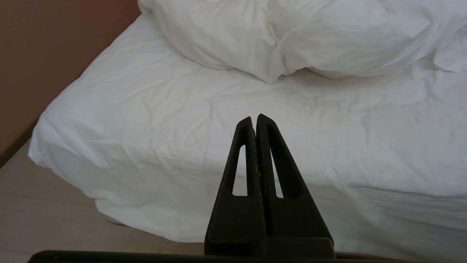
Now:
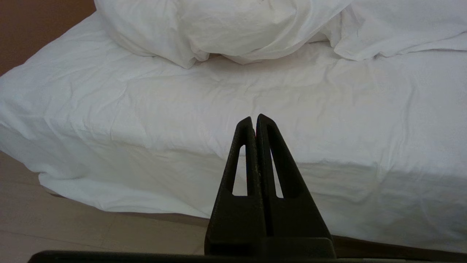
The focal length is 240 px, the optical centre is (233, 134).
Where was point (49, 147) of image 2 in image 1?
[120, 175]
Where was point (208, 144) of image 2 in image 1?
[324, 175]
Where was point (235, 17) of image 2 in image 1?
[367, 31]
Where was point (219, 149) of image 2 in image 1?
[338, 180]
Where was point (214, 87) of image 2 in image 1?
[312, 107]
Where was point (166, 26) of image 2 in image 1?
[257, 37]
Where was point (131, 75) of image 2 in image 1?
[211, 92]
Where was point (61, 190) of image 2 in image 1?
[123, 218]
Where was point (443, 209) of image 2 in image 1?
out of view
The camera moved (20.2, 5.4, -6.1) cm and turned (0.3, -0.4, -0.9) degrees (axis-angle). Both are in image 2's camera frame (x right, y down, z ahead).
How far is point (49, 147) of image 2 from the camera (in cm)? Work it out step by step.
In image 1: (120, 175)
Lens distortion: small
Without the rotation = (120, 175) rotated by (-0.3, 0.4, 0.9) degrees = (121, 174)
Parallax in x = 121 − 49 = 72 px
Pixels from centre = 121 − 233 = -112 px
Depth = (focal length × move right − pixels from centre × move ahead) ÷ parallax = (240 × 20.2 − (-112) × (-6.1)) ÷ 72 = (4848 − 683.2) ÷ 72 = 4164.8 ÷ 72 = 57.8 cm
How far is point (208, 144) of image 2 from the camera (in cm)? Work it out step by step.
In image 1: (324, 175)
Lens distortion: small
Without the rotation = (324, 175) rotated by (-0.3, 0.4, 0.9) degrees = (325, 178)
Parallax in x = 325 − 208 = 117 px
Pixels from centre = 325 − 233 = 92 px
Depth = (focal length × move right − pixels from centre × move ahead) ÷ parallax = (240 × 20.2 − 92 × (-6.1)) ÷ 117 = (4848 − (-561.2)) ÷ 117 = 5409.2 ÷ 117 = 46.2 cm
